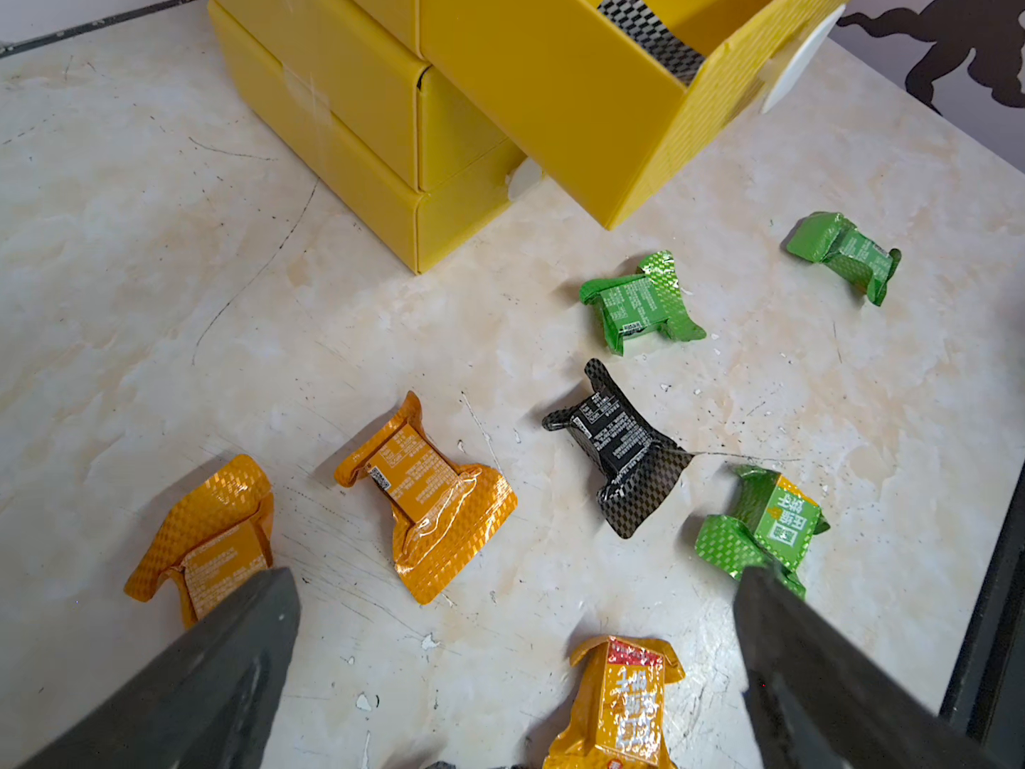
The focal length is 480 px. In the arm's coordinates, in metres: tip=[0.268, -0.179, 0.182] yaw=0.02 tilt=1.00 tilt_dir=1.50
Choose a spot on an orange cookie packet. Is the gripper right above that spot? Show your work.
Orange cookie packet: pixel (208, 550)
Spot straight below the gripper: (457, 612)
Gap right in the image ≈ -0.118 m
Gap up in the image ≈ 0.023 m
Image right, in the arm's axes = (cos(yaw), sin(yaw)) = (cos(0.02), sin(0.02)) = (1.000, 0.020)
Image up, in the arm's axes = (-sin(yaw), cos(yaw)) = (-0.020, 1.000)
Move = gap right × image right + gap up × image up = -0.118 × (1.000, 0.020) + 0.023 × (-0.020, 1.000) = (-0.118, 0.021) m
New position = tip + move = (0.268, -0.179) + (-0.118, 0.021) = (0.150, -0.158) m
Distance to move = √((-0.118)² + 0.021²) = 0.120 m
Lined up (within 0.02 m)? 0.120 ≥ 0.02, so no
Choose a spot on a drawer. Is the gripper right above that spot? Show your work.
Drawer: pixel (421, 222)
Spot straight below the gripper: (457, 612)
Gap right in the image ≈ -0.032 m
Gap up in the image ≈ 0.185 m
Image right, in the arm's axes = (cos(yaw), sin(yaw)) = (cos(0.02), sin(0.02)) = (1.000, 0.020)
Image up, in the arm's axes = (-sin(yaw), cos(yaw)) = (-0.020, 1.000)
Move = gap right × image right + gap up × image up = -0.032 × (1.000, 0.020) + 0.185 × (-0.020, 1.000) = (-0.036, 0.184) m
New position = tip + move = (0.268, -0.179) + (-0.036, 0.184) = (0.232, 0.005) m
Distance to move = √((-0.036)² + 0.184²) = 0.187 m
Lined up (within 0.02 m)? 0.187 ≥ 0.02, so no
